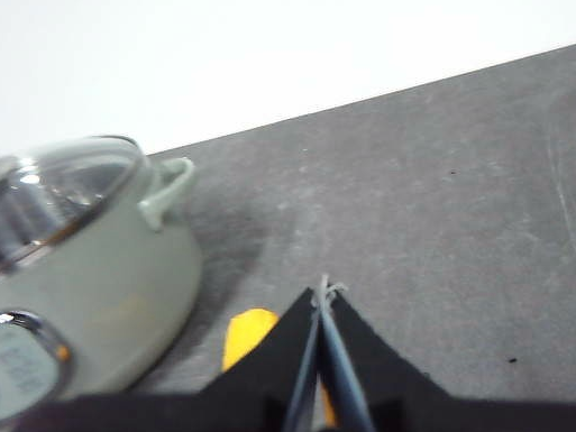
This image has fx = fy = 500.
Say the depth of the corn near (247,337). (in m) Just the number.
0.312
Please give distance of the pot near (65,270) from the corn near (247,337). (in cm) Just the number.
12.1
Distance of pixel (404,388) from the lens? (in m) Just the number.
0.082
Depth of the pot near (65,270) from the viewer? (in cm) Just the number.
32.9
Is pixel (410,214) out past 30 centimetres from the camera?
Yes
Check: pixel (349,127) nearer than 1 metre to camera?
Yes
